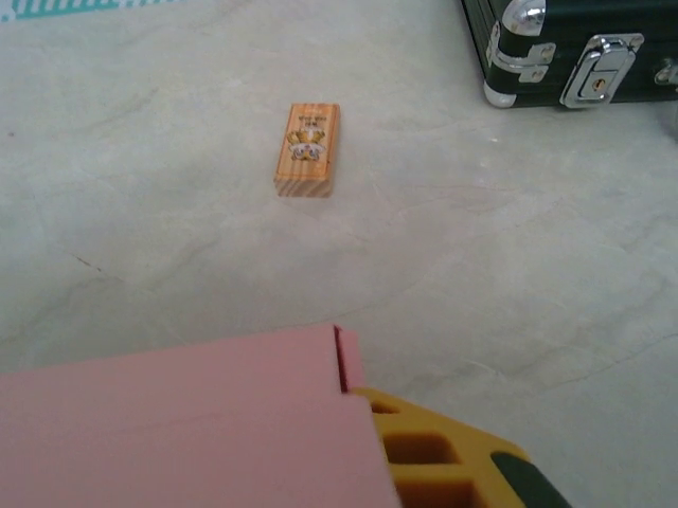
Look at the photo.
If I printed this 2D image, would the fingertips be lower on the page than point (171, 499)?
No
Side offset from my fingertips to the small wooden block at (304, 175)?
Left 1.7 cm
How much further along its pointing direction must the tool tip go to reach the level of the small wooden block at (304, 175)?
14.4 cm
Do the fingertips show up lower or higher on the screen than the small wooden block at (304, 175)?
Lower
